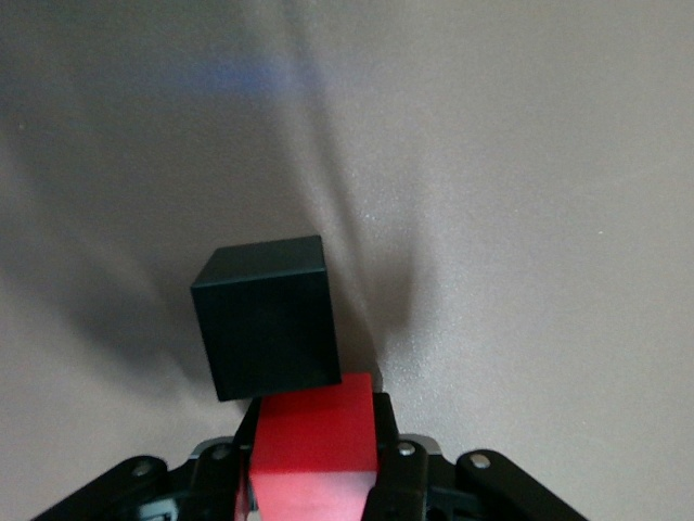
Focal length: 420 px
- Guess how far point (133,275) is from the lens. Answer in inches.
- 5.3 in
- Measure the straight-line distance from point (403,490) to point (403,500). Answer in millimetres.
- 4 mm
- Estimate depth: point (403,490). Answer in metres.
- 0.092 m
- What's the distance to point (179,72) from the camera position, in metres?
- 0.117 m
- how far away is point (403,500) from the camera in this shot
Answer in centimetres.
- 8.8 cm
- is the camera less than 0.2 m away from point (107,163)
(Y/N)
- Y
